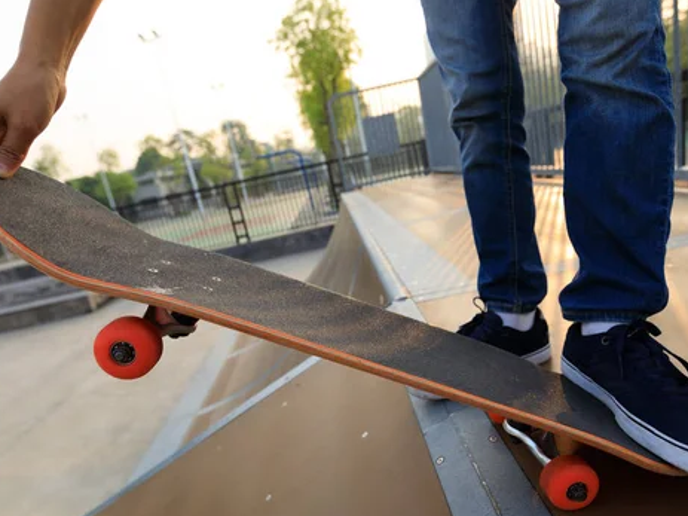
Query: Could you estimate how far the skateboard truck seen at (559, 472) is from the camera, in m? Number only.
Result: 0.552
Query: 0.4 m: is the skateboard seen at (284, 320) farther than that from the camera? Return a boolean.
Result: True
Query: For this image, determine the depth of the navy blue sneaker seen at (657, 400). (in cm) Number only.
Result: 57.6
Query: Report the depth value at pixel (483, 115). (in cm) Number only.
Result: 81.7
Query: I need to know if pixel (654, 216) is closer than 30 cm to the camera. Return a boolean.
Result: False
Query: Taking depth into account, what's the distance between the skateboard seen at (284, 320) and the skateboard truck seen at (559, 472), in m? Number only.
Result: 0.321
